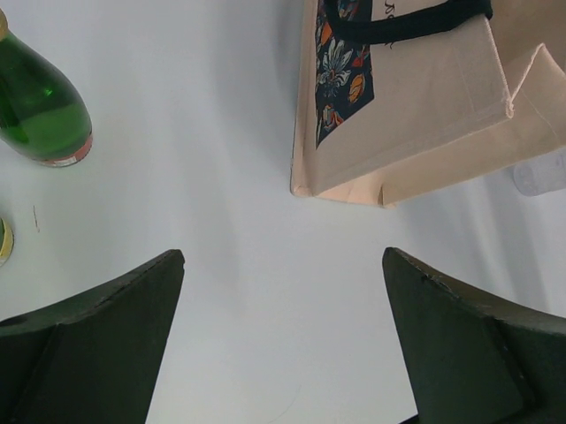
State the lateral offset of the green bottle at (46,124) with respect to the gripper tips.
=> I'd say 173 mm left.
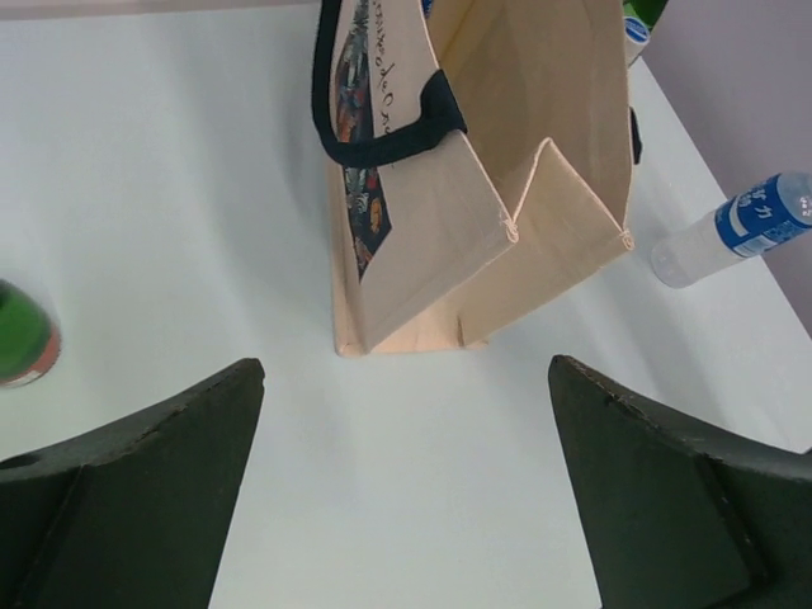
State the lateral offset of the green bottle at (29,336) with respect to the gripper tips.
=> I'd say 245 mm left.
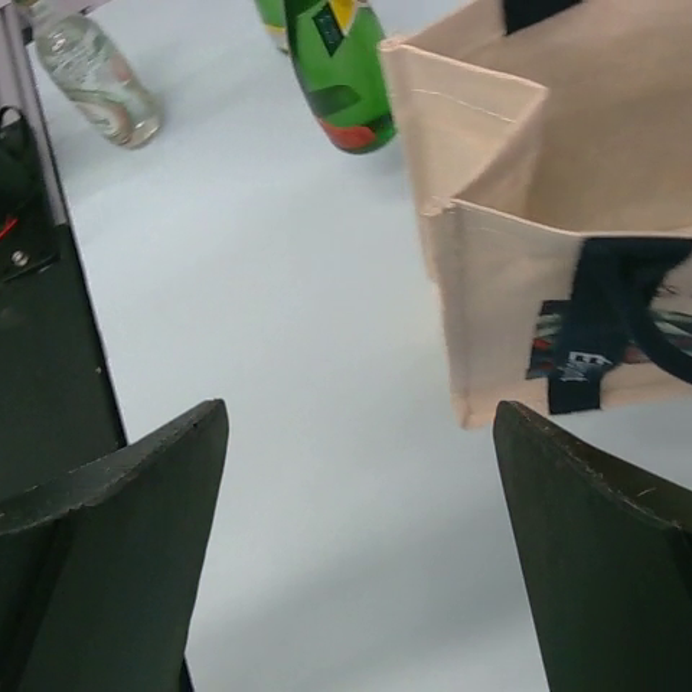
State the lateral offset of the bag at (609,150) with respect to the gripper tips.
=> I'd say 161 mm right.
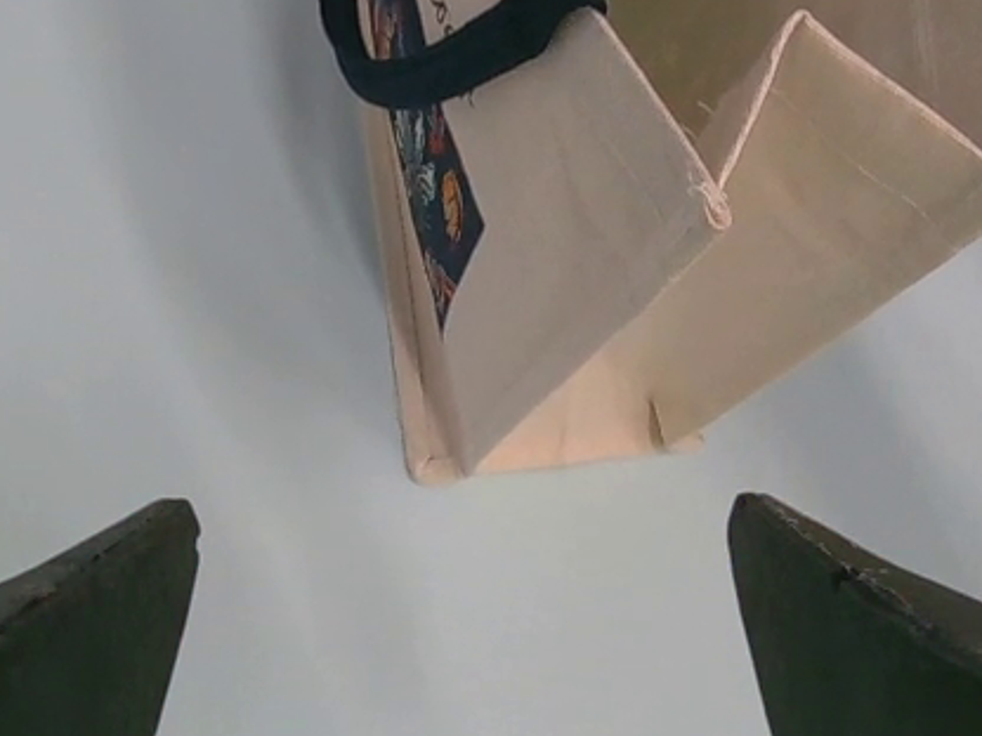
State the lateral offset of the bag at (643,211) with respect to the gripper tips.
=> I'd say 45 mm right.
